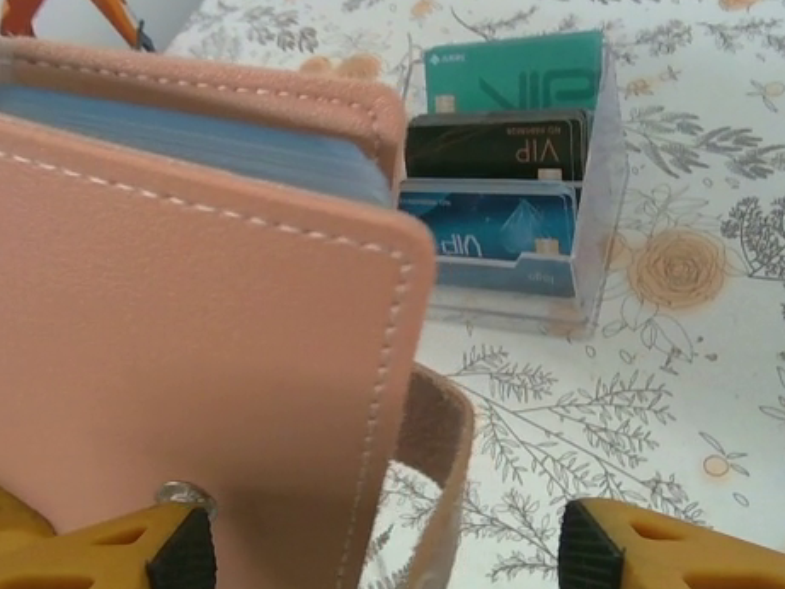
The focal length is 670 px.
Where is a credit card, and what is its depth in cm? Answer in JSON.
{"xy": [535, 145], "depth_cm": 30.1}
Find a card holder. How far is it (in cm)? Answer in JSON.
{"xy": [130, 317], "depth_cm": 8.2}
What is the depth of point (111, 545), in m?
0.078
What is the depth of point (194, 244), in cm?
7.4
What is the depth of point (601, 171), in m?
0.300
